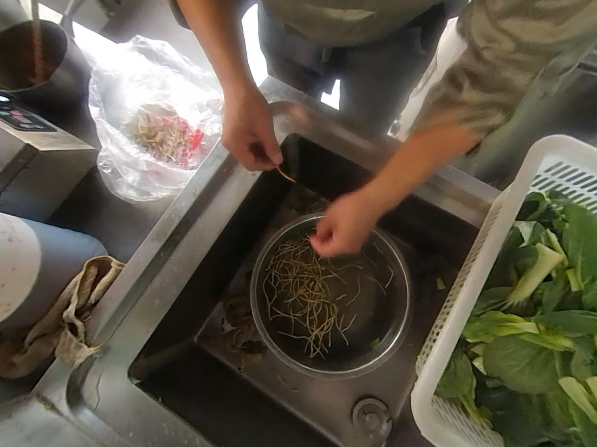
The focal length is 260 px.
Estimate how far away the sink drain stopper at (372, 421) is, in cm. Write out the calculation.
Endpoints: (372, 397), (372, 446)
True span ~ 11.2 cm
Span in pixels = 446 - 397 = 49 px
Distance = focal length * true span / span in pixels = 260 * 11.2 / 49 = 59.4 cm
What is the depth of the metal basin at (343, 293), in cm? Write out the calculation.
Endpoints: (319, 213), (319, 376)
True span ~ 37.4 cm
Span in pixels = 376 - 213 = 163 px
Distance = focal length * true span / span in pixels = 260 * 37.4 / 163 = 59.7 cm
